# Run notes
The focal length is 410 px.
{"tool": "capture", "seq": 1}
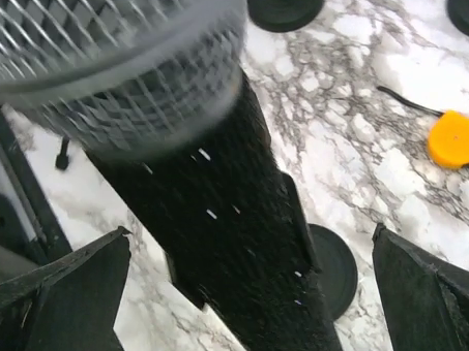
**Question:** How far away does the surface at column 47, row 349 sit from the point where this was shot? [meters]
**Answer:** About 0.093 metres

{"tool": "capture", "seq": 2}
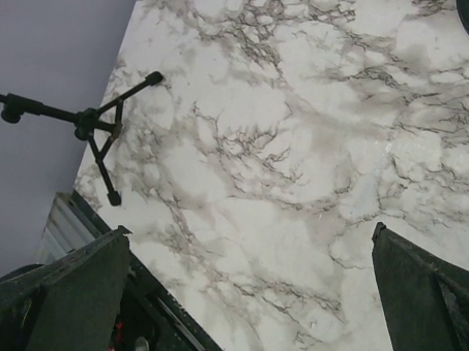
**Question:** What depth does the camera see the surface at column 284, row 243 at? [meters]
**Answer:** About 0.380 metres

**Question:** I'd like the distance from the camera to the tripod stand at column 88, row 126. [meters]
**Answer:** About 0.571 metres

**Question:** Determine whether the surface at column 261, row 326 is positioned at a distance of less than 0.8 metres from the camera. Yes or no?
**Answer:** Yes

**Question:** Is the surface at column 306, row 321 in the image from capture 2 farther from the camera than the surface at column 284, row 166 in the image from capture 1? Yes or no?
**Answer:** No

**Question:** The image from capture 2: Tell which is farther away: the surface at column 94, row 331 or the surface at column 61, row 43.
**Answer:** The surface at column 61, row 43

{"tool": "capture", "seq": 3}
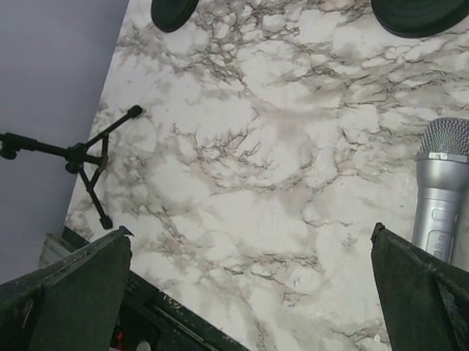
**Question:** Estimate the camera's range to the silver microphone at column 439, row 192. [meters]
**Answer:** About 0.285 metres

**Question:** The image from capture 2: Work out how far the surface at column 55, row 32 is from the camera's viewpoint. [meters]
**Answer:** About 0.663 metres

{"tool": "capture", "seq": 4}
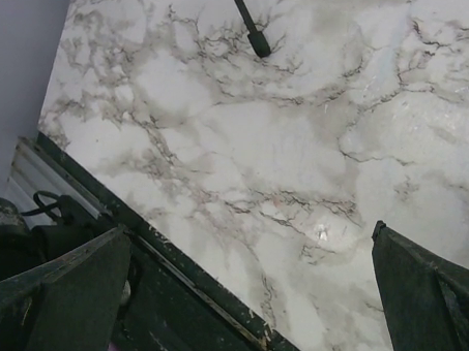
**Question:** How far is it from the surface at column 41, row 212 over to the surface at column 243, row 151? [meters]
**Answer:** About 0.313 metres

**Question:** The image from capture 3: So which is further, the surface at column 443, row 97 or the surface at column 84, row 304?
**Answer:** The surface at column 443, row 97

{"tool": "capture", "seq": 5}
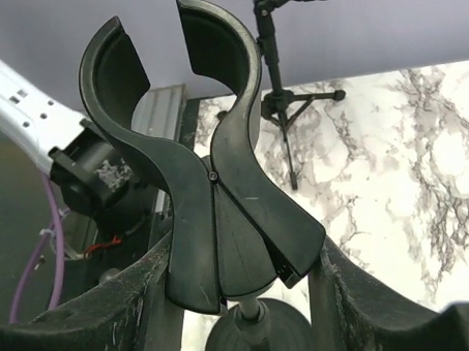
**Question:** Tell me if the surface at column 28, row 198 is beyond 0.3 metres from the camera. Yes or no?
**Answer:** Yes

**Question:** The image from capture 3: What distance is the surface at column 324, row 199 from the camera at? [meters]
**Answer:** About 0.397 metres

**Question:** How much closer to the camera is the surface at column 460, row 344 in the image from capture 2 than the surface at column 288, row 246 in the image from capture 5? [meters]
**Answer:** 0.028 metres

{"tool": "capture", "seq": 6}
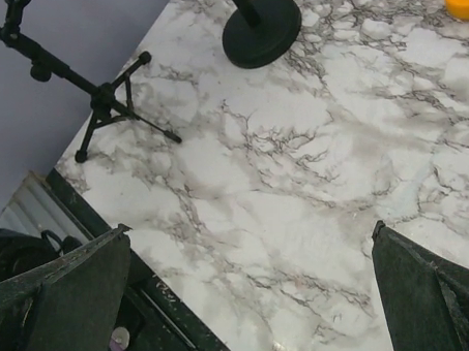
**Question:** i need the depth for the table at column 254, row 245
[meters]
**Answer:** About 0.418 metres

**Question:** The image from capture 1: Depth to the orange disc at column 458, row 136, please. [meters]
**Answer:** About 0.413 metres

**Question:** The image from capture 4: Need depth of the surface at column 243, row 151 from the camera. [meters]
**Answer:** About 0.353 metres

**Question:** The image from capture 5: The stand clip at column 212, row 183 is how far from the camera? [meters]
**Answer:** About 0.115 metres

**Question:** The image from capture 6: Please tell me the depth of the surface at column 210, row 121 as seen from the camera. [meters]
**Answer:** About 0.523 metres

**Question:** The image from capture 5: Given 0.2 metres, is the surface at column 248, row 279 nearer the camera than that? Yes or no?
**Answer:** Yes

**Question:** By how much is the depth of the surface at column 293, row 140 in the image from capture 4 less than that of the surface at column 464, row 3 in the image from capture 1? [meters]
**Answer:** 0.156 metres

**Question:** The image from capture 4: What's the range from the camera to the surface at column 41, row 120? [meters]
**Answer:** About 0.640 metres

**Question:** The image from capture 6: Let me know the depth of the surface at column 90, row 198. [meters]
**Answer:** About 0.595 metres

